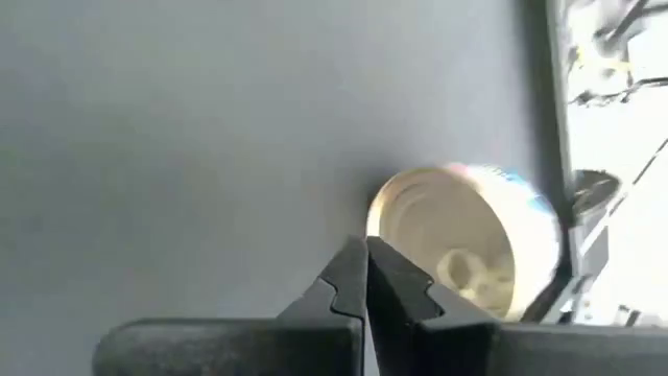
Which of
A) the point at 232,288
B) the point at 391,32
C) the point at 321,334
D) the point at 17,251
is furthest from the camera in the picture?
the point at 391,32

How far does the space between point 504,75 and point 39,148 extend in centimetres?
27.6

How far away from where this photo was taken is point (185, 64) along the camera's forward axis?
0.130 metres

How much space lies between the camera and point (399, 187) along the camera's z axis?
0.169m

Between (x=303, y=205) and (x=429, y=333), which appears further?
(x=303, y=205)

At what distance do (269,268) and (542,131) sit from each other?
0.873 ft

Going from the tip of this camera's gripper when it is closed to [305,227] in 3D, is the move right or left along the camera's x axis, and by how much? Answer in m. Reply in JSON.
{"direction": "left", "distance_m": 0.026}

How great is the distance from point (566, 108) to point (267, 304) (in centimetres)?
28.7

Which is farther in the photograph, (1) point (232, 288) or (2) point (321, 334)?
(1) point (232, 288)

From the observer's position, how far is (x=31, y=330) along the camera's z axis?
11.4 cm

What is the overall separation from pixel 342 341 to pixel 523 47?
0.300 meters

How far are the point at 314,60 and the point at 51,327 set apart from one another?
0.485ft

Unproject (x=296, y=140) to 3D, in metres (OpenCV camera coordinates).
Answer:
(-0.019, -0.023, 0.162)

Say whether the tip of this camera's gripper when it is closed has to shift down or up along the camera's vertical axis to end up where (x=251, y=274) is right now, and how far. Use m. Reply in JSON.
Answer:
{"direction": "down", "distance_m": 0.021}

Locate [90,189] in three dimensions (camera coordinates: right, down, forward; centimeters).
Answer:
(-8.6, 0.0, 11.8)

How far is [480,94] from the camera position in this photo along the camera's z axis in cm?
24.0

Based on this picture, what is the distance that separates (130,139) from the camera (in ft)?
0.403

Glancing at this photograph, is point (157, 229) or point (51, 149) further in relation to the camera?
point (157, 229)

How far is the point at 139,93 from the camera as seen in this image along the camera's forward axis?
122 mm

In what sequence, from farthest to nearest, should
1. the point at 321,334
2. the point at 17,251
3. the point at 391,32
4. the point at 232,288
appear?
1. the point at 391,32
2. the point at 232,288
3. the point at 17,251
4. the point at 321,334

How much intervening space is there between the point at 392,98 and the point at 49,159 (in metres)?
0.157

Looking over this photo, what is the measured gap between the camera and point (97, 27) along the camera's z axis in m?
0.113

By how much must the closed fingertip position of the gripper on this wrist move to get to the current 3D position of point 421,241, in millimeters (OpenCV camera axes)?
(30, 6, 53)

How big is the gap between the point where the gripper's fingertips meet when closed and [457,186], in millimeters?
59

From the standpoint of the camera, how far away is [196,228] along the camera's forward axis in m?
0.141

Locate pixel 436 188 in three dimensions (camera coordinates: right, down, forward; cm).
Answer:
(4.5, 0.0, 15.4)

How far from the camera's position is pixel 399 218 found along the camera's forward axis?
170mm
